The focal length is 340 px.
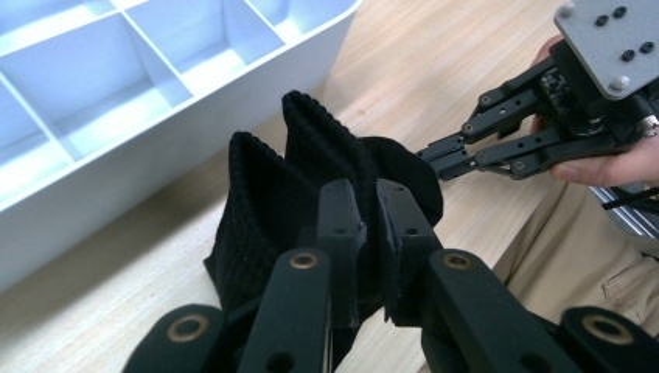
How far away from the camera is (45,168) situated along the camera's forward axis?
18.8cm

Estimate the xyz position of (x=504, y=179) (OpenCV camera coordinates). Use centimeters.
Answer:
(14.3, -0.6, 27.5)

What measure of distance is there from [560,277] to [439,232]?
0.569 ft

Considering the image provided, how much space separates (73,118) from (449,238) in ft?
0.850

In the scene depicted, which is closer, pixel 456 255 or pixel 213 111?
pixel 456 255

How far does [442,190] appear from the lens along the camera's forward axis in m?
0.258

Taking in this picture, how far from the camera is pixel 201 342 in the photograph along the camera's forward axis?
0.172ft

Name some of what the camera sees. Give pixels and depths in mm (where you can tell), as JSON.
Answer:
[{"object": "grey compartment tray", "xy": [140, 100], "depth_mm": 216}, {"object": "black sock", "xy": [264, 210]}]

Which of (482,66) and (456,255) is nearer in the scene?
(456,255)

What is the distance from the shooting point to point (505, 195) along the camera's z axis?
0.883 ft

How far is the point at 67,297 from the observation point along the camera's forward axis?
0.174 meters

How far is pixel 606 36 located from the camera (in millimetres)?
157

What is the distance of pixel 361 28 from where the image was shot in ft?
0.957

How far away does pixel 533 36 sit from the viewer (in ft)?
1.158

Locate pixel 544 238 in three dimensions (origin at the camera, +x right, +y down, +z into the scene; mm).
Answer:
(217, 52, 338)

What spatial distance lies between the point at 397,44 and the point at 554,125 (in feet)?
0.487

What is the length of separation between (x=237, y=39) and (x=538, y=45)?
30.9 cm

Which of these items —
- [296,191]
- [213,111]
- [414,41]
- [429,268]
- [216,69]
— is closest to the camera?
[429,268]
